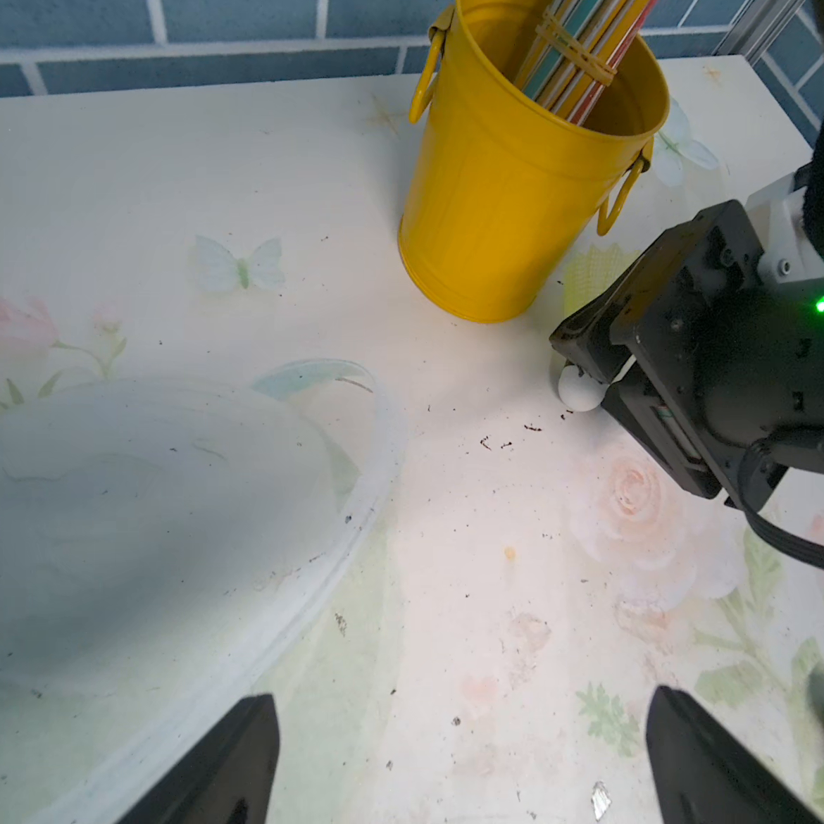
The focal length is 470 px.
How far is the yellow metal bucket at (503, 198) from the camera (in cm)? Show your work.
True size ≈ 9.8 cm
Opposite edges: (425, 128), (635, 179)
Size in the image = √((635 - 425)² + (179 - 128)²) = 216 px
Depth = focal length · true size / size in the image = 470 · 9.8 / 216 = 21.3 cm
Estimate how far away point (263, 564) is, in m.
0.195
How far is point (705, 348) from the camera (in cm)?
15.9
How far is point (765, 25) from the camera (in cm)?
49.3
